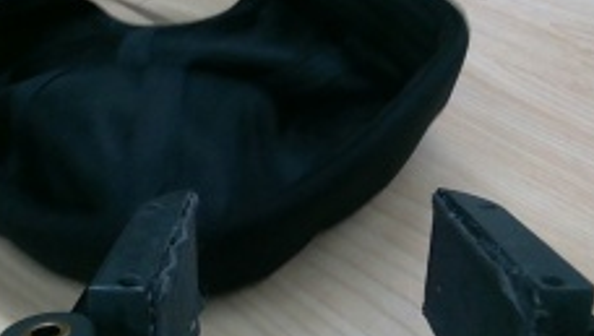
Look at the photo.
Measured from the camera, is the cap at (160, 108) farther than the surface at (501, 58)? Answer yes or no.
No
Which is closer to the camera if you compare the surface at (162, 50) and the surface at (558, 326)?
The surface at (558, 326)
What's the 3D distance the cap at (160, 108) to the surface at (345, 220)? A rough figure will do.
About 3 inches
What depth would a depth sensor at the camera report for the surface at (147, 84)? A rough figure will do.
About 9 inches
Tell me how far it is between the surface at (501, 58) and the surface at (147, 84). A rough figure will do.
About 7 inches
